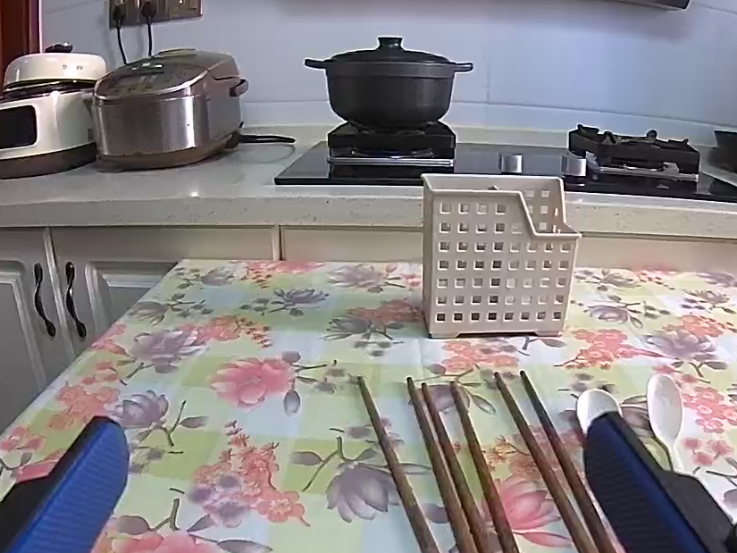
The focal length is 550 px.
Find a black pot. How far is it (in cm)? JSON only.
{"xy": [391, 87], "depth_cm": 86.0}
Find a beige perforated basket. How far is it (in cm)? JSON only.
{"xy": [500, 245], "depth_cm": 49.8}
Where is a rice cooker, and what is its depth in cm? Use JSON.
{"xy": [38, 120], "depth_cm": 92.4}
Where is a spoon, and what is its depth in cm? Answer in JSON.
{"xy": [664, 397], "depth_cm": 38.3}
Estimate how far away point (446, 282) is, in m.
0.51
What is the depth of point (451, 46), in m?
1.17
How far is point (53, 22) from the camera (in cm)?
121.0
